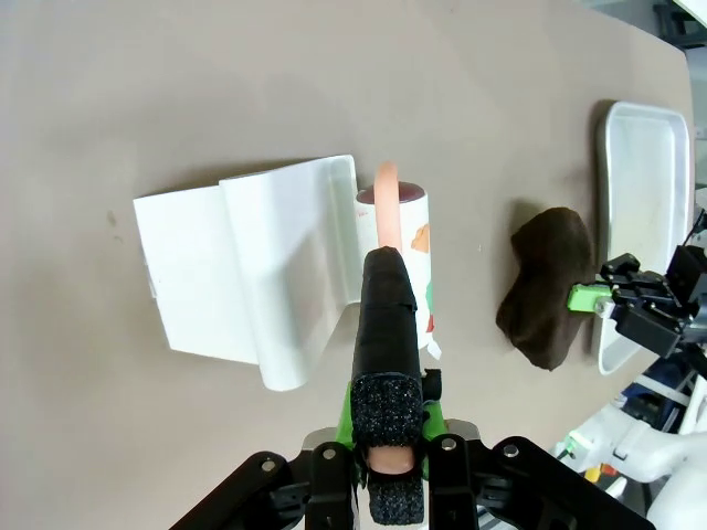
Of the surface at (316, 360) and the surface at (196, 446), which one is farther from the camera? The surface at (196, 446).
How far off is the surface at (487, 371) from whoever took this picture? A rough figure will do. Around 0.39m.
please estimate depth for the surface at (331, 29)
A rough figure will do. Around 0.25m.
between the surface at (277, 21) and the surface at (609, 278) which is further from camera The surface at (609, 278).
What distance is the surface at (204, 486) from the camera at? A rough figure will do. Around 0.29m.
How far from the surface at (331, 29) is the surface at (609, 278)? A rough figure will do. Around 0.31m.
